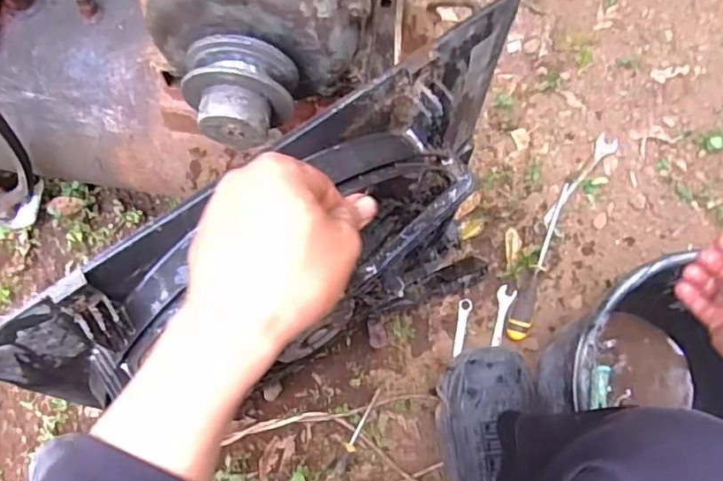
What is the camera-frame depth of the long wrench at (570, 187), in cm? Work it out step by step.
Edges: (608, 139), (547, 226)
True size parallel to the image plane ≈ 15.6 cm
Size in pixels = √((608 - 547)² + (226 - 139)²) = 106 px
Focal length ≈ 550 px
Distance = focal length × true size / size in pixels = 550 × 15.6 / 106 = 80.9 cm
